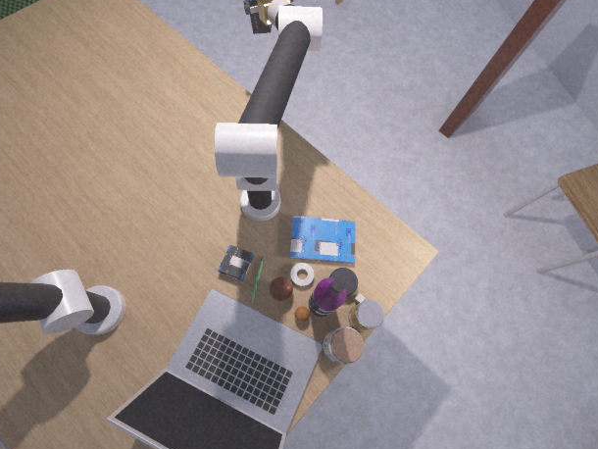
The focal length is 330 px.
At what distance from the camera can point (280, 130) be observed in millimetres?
1170

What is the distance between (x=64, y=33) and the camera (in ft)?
4.155

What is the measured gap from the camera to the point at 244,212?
3.373 feet

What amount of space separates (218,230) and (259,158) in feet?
1.674

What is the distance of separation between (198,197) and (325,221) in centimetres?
41.5

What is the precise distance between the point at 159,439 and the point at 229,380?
0.233m

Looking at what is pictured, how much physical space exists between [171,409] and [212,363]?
15.5 cm

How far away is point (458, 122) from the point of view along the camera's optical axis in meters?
2.126

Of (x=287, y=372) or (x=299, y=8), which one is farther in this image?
(x=287, y=372)

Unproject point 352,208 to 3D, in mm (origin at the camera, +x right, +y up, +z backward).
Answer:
(175, 53, -1079)

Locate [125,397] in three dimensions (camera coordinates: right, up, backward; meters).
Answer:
(-0.447, -0.446, -0.846)

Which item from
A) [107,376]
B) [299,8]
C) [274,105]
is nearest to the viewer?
[274,105]

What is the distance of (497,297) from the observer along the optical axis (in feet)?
6.218

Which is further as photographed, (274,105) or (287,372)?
(287,372)

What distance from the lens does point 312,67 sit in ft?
7.966

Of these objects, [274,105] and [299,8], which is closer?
[274,105]

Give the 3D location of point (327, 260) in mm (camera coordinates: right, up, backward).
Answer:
(88, -108, -1000)

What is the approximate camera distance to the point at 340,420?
1623 mm

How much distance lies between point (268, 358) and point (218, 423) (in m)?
0.192

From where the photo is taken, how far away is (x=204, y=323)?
35.90 inches

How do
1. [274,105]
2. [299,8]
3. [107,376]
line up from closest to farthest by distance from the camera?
1. [274,105]
2. [299,8]
3. [107,376]

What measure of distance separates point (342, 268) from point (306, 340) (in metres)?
0.230

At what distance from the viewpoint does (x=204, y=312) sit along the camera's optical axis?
0.922 m
